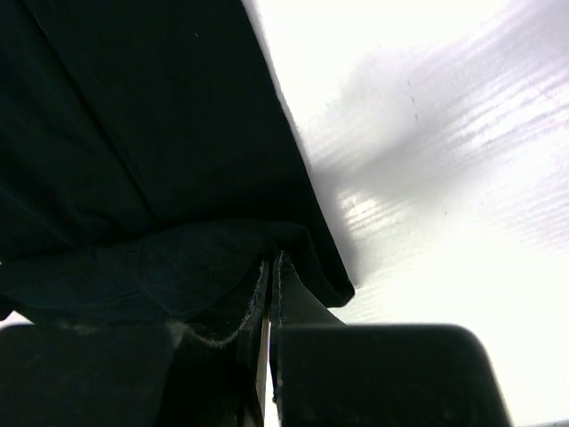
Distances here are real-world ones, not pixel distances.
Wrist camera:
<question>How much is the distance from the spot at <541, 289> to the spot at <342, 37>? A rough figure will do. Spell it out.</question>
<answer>Fifteen centimetres</answer>
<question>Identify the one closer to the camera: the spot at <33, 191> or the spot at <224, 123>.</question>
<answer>The spot at <224, 123></answer>
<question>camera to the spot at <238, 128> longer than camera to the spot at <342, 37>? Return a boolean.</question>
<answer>True</answer>
